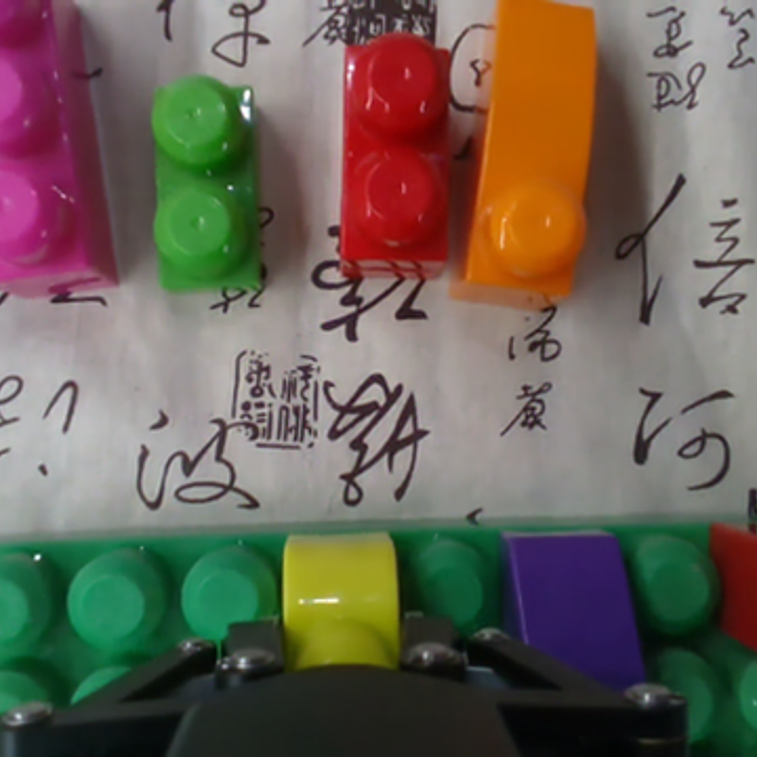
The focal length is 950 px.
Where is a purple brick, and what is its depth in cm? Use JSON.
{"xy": [568, 589], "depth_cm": 25.7}
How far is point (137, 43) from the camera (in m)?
0.31
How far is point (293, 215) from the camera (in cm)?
30.9
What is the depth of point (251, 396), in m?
0.30
